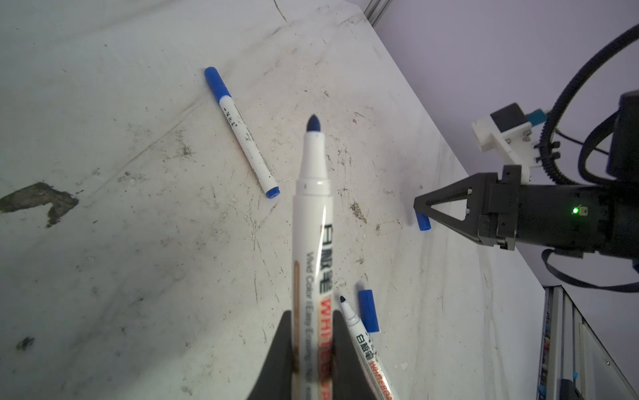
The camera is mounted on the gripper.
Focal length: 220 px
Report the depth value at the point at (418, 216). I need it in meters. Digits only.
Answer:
0.297
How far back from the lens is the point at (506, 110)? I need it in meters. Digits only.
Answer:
0.250
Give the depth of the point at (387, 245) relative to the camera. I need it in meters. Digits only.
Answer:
0.272
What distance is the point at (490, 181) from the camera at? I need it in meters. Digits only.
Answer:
0.233
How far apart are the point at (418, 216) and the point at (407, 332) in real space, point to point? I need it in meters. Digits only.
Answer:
0.131
